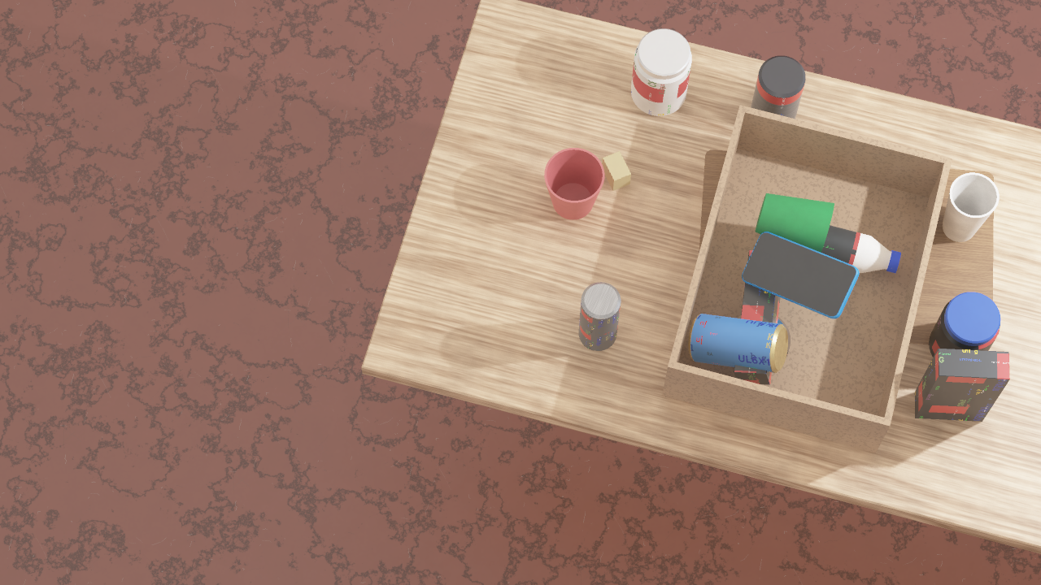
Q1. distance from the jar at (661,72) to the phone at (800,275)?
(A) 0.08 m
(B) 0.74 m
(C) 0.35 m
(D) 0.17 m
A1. C

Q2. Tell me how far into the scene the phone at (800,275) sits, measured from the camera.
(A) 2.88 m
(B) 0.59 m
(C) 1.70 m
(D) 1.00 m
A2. A

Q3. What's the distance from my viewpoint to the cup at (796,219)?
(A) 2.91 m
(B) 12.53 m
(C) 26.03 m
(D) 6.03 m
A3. A

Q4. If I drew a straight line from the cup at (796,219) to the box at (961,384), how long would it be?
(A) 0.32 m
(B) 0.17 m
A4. A

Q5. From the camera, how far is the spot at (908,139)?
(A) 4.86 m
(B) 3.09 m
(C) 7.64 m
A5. B

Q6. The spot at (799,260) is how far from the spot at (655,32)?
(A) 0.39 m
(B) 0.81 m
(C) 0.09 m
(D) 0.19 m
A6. A

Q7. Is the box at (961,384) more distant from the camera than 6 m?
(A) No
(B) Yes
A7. A

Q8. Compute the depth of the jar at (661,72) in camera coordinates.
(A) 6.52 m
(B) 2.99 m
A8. B

